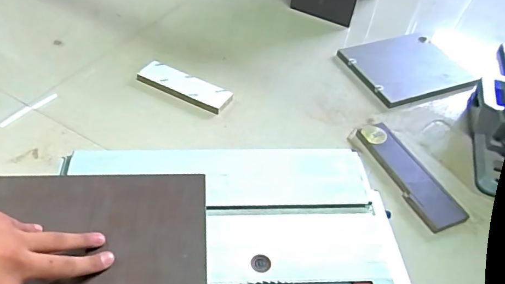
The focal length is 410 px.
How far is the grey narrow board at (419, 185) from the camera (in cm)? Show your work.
Edge pixels: (361, 127), (453, 226)
True size ≈ 30.1 cm
Apparent size = √((453 − 361)² + (226 − 127)²) = 135 px
Depth = focal length × true size / apparent size = 410 × 30.1 / 135 = 91.4 cm
